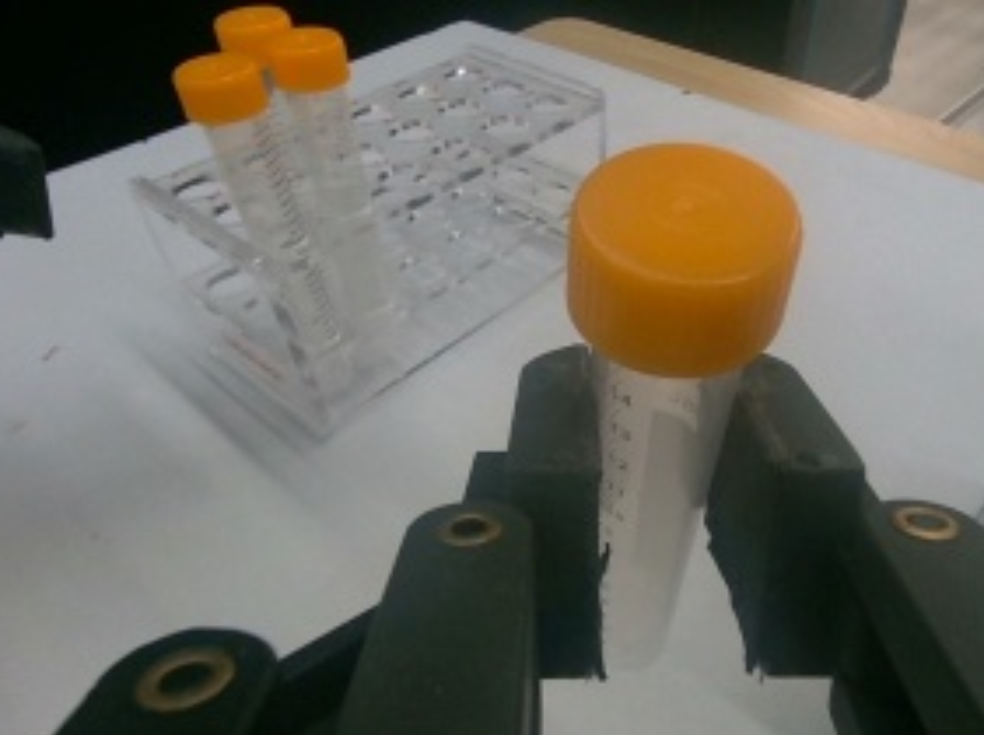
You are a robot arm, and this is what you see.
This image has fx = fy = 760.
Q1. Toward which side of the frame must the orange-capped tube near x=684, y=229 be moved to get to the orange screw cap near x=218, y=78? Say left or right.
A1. Left

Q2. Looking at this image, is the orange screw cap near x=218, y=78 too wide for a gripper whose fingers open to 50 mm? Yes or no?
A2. No

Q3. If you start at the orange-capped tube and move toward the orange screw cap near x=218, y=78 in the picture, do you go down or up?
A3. Up

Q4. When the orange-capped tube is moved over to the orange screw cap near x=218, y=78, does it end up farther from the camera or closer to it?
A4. Farther

